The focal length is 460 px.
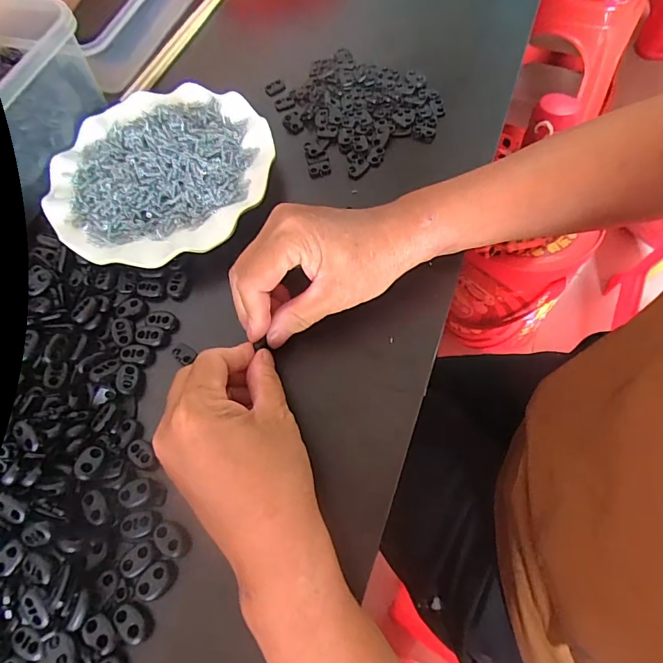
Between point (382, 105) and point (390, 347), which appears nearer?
point (390, 347)

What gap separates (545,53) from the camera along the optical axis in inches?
50.59

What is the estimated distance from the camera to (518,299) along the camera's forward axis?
0.87 m

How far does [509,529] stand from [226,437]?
0.759 ft

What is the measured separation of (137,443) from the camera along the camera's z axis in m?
0.29

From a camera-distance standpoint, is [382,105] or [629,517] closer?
[629,517]

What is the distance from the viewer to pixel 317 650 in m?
0.19

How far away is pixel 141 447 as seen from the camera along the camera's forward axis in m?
0.28

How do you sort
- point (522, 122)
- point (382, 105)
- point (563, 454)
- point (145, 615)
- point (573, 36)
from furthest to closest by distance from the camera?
point (522, 122), point (573, 36), point (382, 105), point (563, 454), point (145, 615)

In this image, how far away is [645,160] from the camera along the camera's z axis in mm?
288

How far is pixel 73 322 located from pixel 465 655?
378 millimetres

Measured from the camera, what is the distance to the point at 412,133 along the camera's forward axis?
0.38 metres

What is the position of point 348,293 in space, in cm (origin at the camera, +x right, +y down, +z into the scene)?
(1.0, -2.3, 27.7)

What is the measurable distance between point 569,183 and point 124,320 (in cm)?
31.3

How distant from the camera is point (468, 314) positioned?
967 mm

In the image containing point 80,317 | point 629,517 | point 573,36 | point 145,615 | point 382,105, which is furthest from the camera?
point 573,36

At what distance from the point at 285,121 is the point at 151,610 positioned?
380 mm

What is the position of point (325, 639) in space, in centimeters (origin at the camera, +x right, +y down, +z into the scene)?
(-0.2, 12.8, 19.0)

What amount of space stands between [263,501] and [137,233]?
9.53 inches

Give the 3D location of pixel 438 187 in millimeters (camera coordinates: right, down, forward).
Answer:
(70, -95, 301)

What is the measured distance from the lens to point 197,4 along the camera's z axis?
0.54 m

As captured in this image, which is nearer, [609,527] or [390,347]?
[609,527]

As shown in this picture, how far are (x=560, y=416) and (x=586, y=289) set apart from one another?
96.0 cm
